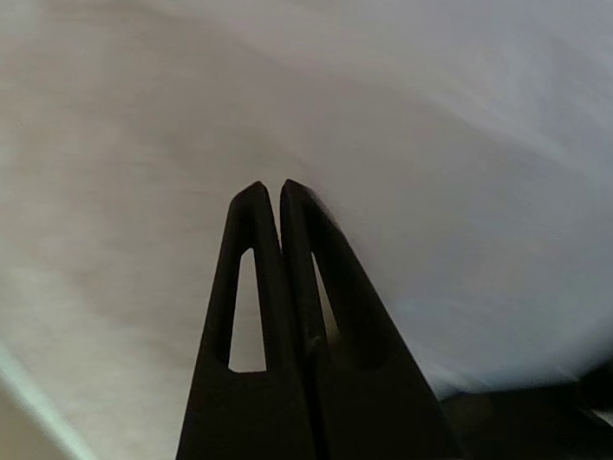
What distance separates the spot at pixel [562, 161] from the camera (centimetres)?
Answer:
43.3 cm.
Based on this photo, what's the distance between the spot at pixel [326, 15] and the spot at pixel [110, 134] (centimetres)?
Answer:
That's roughly 17.6 cm.
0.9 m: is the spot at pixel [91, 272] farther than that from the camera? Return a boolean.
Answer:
False
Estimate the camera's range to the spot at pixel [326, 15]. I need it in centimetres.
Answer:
It's about 36.6 cm away.
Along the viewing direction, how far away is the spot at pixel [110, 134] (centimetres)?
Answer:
The spot at pixel [110, 134] sits about 40.7 cm away.
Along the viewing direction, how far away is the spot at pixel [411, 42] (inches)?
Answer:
Roughly 14.9 in from the viewpoint.
